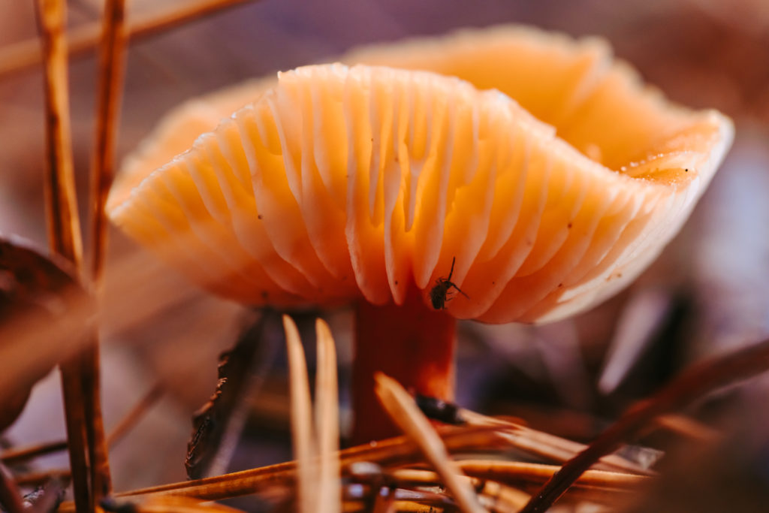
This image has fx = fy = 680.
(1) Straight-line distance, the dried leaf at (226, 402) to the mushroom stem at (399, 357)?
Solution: About 0.013 meters
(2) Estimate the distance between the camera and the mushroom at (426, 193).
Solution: About 0.034 meters
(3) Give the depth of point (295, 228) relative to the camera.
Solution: About 0.036 meters
